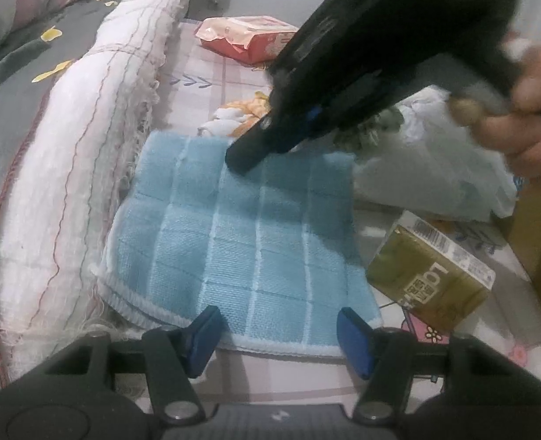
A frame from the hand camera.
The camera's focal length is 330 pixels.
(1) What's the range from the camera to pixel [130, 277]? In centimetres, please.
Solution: 14.9 centimetres
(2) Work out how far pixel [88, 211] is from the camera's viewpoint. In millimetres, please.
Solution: 152 millimetres
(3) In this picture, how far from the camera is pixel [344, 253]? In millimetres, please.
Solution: 204 millimetres
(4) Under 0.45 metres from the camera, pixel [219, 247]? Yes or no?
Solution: Yes
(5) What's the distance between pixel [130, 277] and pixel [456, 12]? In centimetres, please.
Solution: 19.3 centimetres
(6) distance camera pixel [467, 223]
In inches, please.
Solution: 11.6 inches
